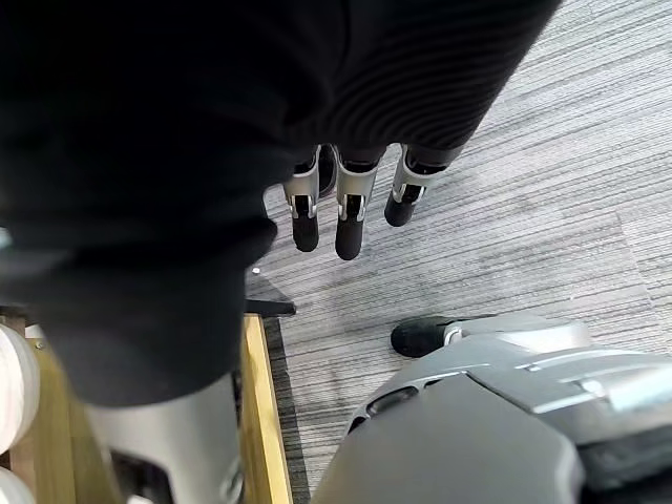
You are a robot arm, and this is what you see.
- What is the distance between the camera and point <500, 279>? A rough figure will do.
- 50 cm
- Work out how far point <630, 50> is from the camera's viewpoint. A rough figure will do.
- 46 cm
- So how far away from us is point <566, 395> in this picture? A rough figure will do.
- 10 cm
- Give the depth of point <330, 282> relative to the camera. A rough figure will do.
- 60 cm
